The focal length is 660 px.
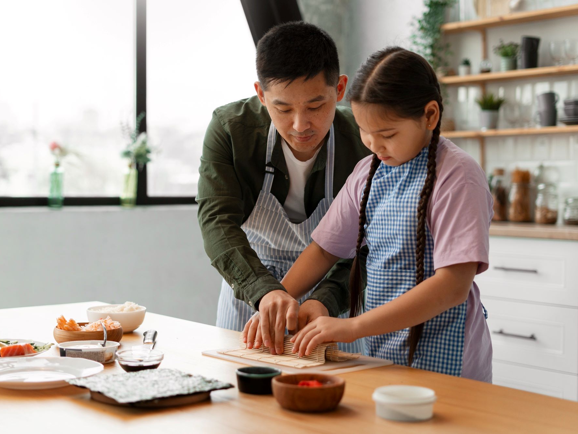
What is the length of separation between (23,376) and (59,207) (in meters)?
2.33

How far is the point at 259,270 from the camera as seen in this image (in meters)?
1.54

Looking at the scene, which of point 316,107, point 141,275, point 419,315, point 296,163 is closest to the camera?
point 419,315

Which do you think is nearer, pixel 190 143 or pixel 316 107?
pixel 316 107

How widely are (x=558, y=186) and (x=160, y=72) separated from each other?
2.36 m

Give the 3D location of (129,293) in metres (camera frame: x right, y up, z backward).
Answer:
(-0.85, -0.41, -3.52)

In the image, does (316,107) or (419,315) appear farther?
(316,107)

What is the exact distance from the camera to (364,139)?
138 cm

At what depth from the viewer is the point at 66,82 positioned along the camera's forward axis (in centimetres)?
347

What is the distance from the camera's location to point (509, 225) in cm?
339

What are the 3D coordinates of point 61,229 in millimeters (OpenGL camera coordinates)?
(-1124, -59, -3237)

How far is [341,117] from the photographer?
1897 mm

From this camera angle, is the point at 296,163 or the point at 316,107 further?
the point at 296,163

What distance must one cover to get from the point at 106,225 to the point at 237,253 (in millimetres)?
2000

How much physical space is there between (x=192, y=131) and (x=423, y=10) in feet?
5.42

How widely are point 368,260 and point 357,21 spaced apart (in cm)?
342

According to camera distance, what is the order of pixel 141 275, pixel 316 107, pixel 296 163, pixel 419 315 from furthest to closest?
pixel 141 275, pixel 296 163, pixel 316 107, pixel 419 315

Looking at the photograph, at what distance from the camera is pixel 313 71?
1516 mm

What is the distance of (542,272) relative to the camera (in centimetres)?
312

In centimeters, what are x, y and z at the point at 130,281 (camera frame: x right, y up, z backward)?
(-85, -35, -352)

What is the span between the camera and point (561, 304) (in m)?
3.04

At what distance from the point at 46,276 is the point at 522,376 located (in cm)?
235

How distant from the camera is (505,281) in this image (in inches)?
128
